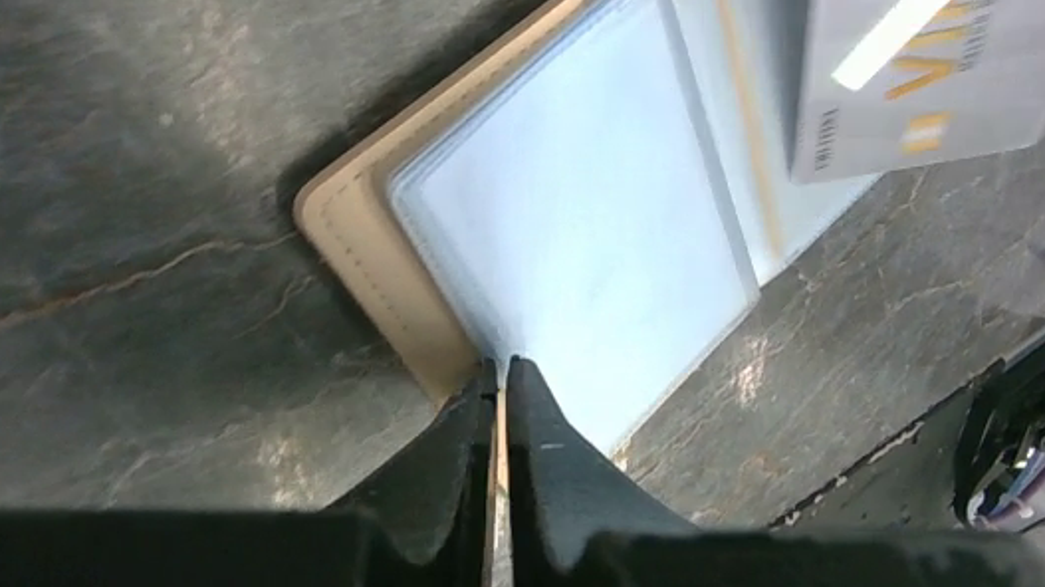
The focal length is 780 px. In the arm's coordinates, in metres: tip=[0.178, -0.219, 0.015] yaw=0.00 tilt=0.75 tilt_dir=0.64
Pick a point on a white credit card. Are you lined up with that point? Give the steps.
White credit card: at (948, 28)
Going straight down, the gripper lands at: (475, 364)
Error right in the image ≈ 0.093 m
Error up in the image ≈ 0.061 m
Image right, in the arm's axes = (cos(yaw), sin(yaw)) = (cos(0.00), sin(0.00)) = (1.000, 0.000)
Image up, in the arm's axes = (-sin(yaw), cos(yaw)) = (0.000, 1.000)
Move = error right × image right + error up × image up = 0.093 × (1.000, 0.000) + 0.061 × (0.000, 1.000) = (0.093, 0.061) m
Goal = tip + move = (0.178, -0.219) + (0.093, 0.061) = (0.271, -0.158) m
Distance to move = √(0.093² + 0.061²) = 0.111 m
Lined up (within 0.02 m)? 0.111 ≥ 0.02, so no
